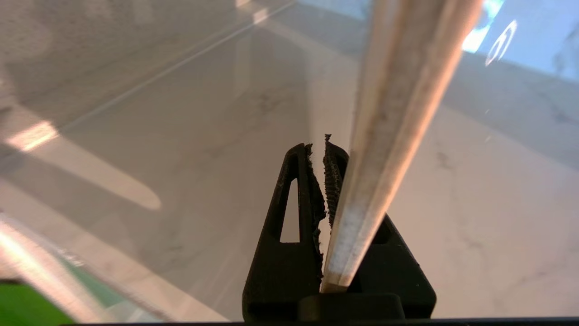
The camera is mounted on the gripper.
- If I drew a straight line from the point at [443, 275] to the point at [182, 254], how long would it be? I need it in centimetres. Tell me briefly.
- That's roughly 20.3 cm.
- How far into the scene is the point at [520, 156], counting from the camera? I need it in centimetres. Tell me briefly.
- It's 34.4 cm away.
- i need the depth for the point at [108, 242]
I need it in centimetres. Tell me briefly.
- Close to 20.6 cm.
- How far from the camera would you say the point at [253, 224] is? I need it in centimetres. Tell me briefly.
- The depth is 23.0 cm.
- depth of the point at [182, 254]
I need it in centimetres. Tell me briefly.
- I'd estimate 20.7 cm.
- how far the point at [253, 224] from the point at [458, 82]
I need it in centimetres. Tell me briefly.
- Somewhere around 39.9 cm.
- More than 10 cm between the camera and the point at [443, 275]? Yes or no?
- yes
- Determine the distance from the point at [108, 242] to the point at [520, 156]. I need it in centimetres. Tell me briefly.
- Best guess: 43.5 cm.
